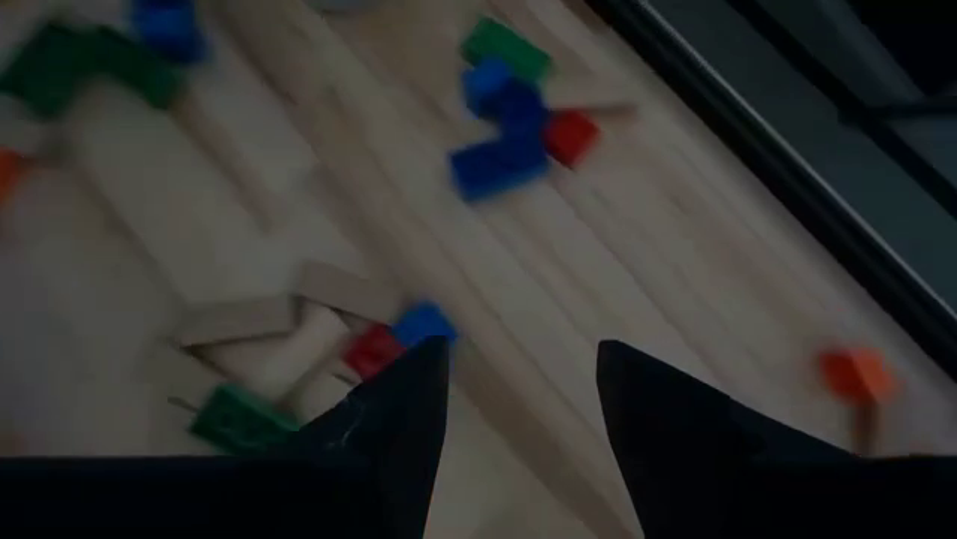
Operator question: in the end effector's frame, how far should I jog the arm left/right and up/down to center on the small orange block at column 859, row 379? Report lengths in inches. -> You'd move 9.3 inches right and 4.8 inches down.
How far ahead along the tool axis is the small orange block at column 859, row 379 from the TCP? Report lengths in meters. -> Around 0.174 meters to go.
